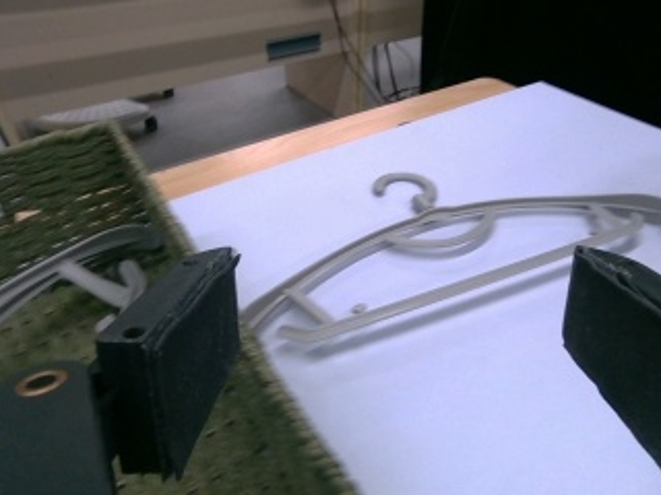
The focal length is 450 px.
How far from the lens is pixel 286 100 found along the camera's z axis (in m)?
2.033

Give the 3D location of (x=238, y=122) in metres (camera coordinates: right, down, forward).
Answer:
(-0.377, -0.517, 1.864)

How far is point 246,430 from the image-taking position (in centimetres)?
26.1

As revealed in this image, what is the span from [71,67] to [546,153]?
1246 millimetres

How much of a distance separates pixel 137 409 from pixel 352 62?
1.783 m

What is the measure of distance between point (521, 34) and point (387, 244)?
3.378 feet

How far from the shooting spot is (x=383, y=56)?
6.397ft

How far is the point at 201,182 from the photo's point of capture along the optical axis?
504mm

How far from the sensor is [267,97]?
206.0cm

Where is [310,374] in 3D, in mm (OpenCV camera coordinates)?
(-13, 84, 296)

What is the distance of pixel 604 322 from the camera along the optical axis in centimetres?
8.2

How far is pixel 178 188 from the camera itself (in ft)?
1.621

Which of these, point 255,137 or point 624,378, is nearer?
point 624,378

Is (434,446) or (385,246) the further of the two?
(385,246)

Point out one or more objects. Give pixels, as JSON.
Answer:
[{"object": "hanger", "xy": [455, 256]}]

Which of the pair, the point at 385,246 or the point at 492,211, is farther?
the point at 492,211

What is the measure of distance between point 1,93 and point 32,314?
1142 millimetres

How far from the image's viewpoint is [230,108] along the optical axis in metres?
1.968
